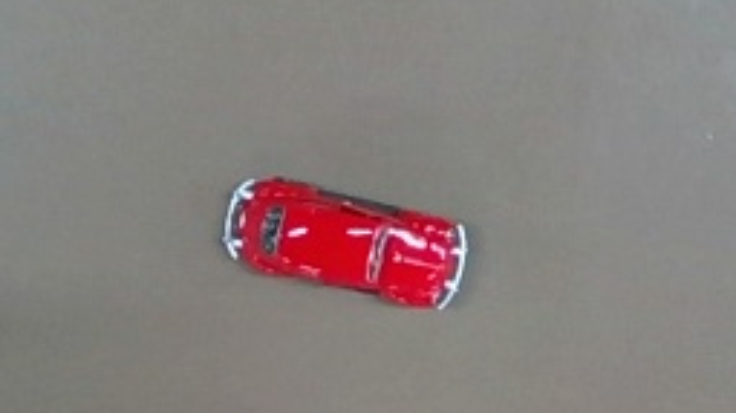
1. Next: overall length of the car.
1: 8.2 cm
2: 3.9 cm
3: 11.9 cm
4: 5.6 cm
3
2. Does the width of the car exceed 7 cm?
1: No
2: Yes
1
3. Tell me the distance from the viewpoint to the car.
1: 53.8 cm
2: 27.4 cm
1
